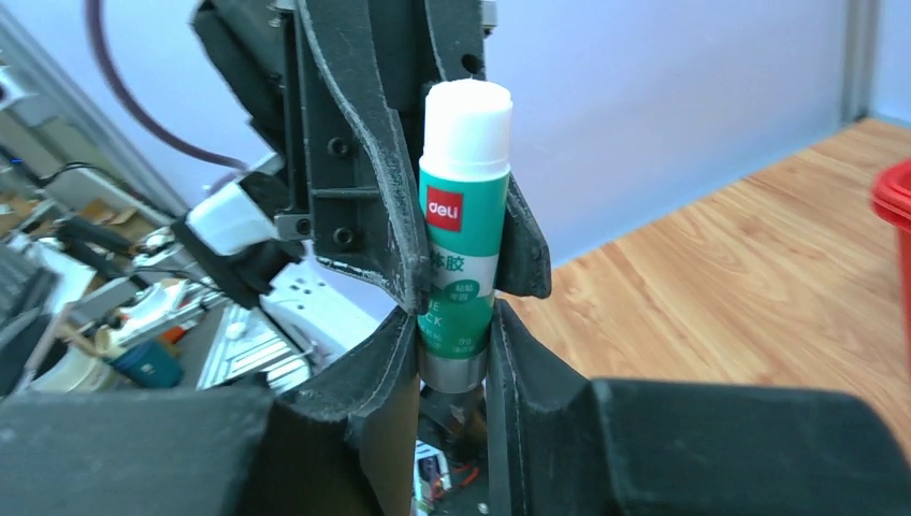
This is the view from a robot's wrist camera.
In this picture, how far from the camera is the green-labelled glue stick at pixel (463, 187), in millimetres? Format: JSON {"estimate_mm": 95}
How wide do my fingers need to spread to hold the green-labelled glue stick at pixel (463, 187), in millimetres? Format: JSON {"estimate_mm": 16}
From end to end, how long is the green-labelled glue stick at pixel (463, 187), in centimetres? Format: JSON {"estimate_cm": 7.5}
